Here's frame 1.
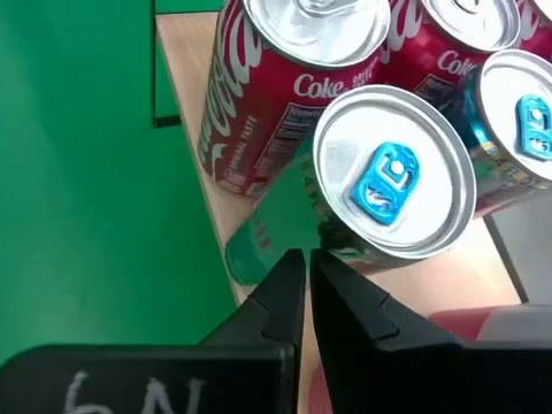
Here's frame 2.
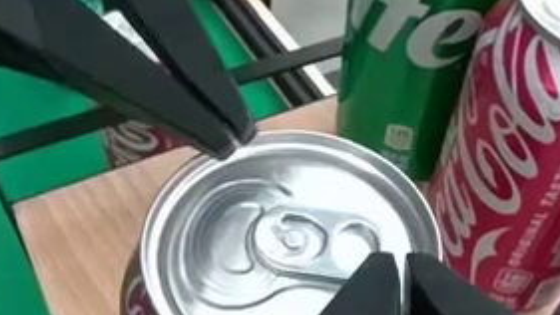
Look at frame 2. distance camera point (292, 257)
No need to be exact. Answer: 12 cm.
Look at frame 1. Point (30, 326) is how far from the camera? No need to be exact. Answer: 30 cm.
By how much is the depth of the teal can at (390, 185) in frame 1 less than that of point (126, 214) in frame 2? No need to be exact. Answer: 17 cm.
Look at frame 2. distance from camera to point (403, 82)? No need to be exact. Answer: 24 cm.
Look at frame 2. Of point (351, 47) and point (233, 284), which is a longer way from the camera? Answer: Point (351, 47).
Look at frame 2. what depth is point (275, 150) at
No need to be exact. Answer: 13 cm.
